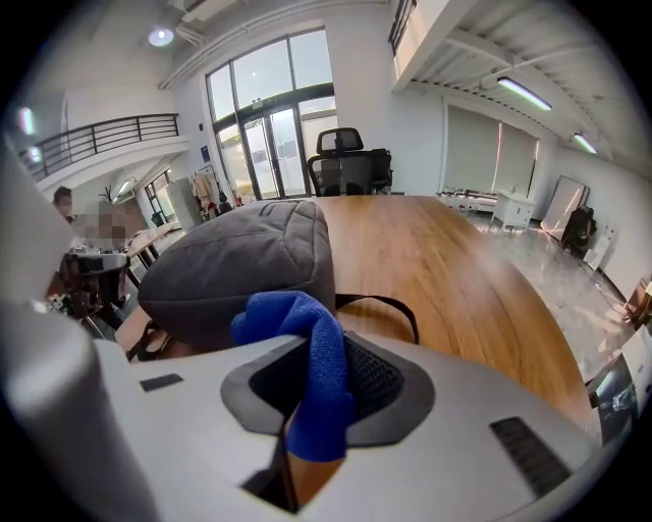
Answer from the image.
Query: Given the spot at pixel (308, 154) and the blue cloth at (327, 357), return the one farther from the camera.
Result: the spot at pixel (308, 154)
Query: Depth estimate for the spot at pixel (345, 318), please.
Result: 22.0 cm
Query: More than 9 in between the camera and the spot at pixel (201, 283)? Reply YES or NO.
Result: NO
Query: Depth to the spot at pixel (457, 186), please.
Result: 278.4 cm
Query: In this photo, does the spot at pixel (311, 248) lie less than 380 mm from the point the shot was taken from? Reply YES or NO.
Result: YES
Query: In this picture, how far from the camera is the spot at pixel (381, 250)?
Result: 36.0 cm
